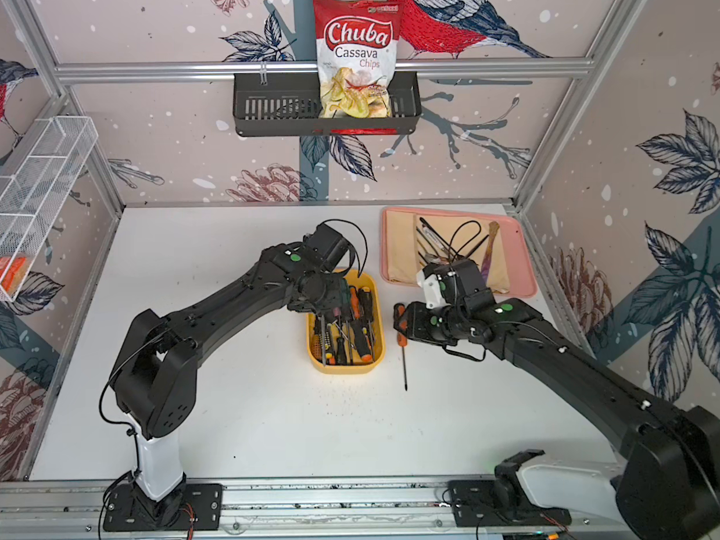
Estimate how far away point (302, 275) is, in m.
0.612
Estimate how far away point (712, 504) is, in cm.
42.1
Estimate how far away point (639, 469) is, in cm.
41.2
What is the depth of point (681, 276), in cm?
75.7
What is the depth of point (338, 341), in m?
0.932
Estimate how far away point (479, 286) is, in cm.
65.7
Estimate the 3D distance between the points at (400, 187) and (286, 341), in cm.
57.9
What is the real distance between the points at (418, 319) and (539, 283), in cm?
51.3
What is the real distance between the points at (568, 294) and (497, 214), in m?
0.283
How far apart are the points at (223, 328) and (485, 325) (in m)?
0.381
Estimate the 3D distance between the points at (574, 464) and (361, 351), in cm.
40.5
